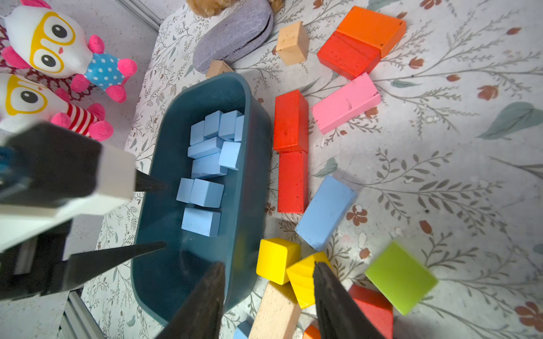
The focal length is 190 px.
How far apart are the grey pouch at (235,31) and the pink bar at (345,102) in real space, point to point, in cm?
Around 19.5 centimeters
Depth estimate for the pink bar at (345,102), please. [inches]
Around 7.3 inches
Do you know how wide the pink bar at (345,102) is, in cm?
Around 3.0 centimeters
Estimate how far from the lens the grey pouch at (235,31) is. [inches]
Around 10.8 inches
